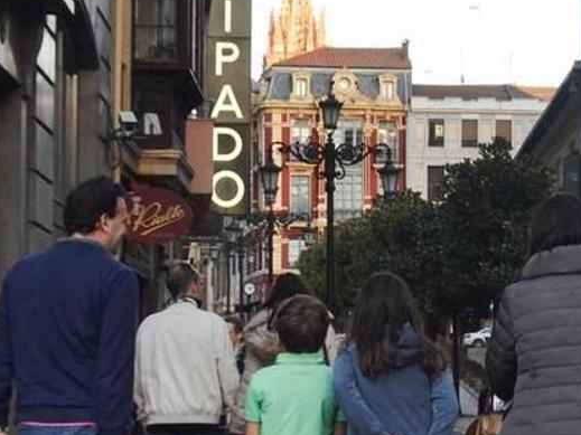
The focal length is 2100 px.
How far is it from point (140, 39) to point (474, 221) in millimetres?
26676

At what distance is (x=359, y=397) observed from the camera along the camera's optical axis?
8.17 meters

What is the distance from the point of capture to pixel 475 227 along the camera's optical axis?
5712 cm

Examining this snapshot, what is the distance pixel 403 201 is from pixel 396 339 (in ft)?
202

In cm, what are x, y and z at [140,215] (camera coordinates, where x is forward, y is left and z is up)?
(2478, 177, 3)

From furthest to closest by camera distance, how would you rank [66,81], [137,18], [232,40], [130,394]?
[232,40]
[137,18]
[66,81]
[130,394]

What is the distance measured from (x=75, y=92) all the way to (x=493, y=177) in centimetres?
3579

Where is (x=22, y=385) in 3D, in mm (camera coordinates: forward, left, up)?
(7717, 984, -618)

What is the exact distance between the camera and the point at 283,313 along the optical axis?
27.6ft

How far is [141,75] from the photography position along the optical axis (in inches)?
1257

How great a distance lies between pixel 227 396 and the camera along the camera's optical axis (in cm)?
1142

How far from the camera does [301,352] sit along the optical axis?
27.7 ft

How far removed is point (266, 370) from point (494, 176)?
48657mm

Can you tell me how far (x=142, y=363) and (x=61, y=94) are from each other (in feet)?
26.8

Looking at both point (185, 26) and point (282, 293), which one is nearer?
point (282, 293)

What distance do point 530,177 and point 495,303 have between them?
590cm

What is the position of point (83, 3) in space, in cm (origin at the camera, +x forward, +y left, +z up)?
(1870, 184, 190)

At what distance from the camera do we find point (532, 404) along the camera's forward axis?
7.65 metres

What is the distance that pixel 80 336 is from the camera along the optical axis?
25.1 feet

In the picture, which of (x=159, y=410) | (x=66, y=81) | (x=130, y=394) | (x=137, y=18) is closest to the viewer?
(x=130, y=394)

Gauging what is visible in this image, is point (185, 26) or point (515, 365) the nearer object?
point (515, 365)

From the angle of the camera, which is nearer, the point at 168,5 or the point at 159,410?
the point at 159,410

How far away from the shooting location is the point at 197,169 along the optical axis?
1521 inches
